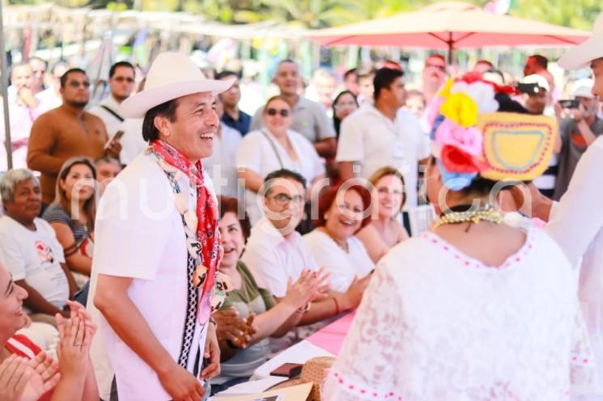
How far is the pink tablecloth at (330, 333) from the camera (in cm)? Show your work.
Edge pixels: (307, 340), (355, 311)
True size ≈ 24.4 cm
Apparent size = √((355 - 307)² + (340 - 311)²) = 56 px
Focal length ≈ 790 px
Distance = focal length · true size / apparent size = 790 · 24.4 / 56 = 344.2 cm
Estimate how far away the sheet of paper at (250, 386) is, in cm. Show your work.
Edge pixels: (214, 394), (287, 378)
True size ≈ 25.7 cm
Apparent size = √((287 - 214)² + (394 - 378)²) = 75 px
Distance = focal length · true size / apparent size = 790 · 25.7 / 75 = 270.7 cm
